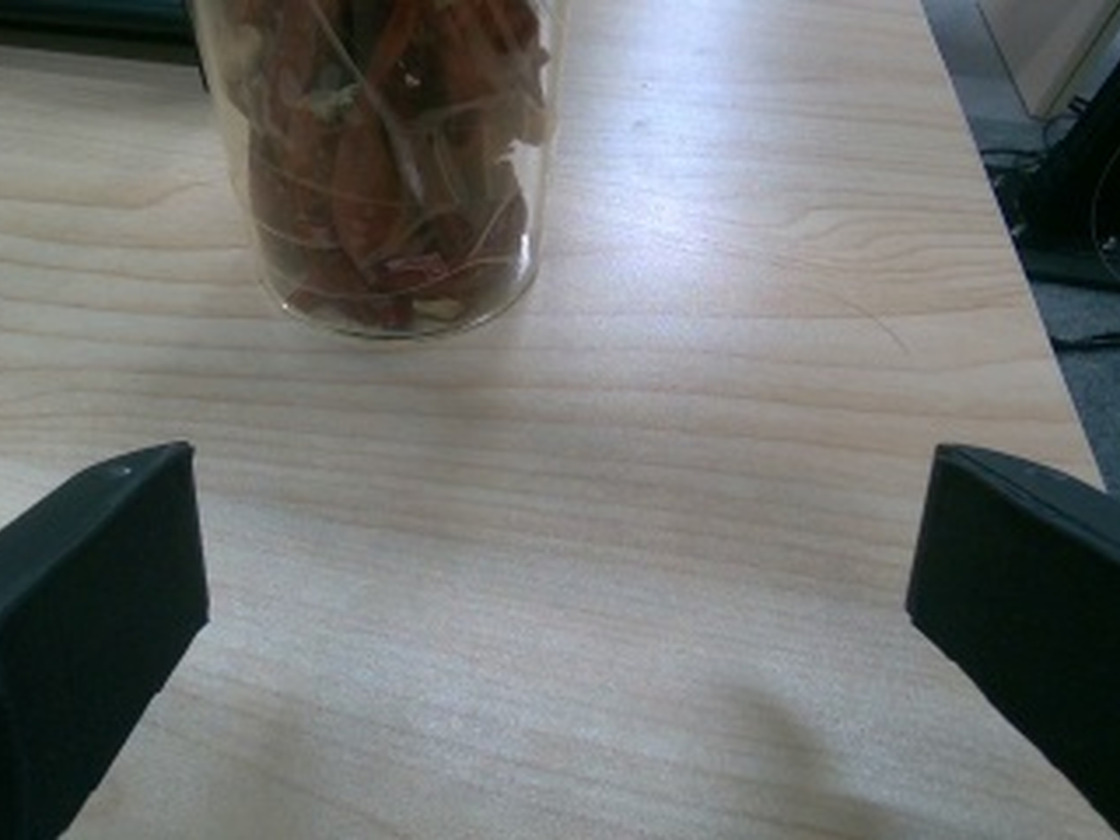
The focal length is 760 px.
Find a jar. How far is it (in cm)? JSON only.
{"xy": [383, 96], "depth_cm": 11.8}
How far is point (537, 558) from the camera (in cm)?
12.7
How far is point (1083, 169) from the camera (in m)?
1.139
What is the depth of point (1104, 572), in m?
0.066
